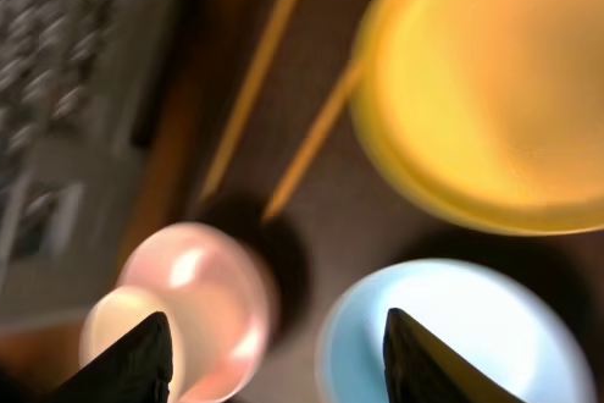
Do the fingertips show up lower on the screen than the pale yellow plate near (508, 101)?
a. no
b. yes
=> b.
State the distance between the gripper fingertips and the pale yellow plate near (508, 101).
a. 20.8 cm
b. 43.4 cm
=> a.
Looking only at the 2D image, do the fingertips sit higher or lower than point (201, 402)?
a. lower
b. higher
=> b.
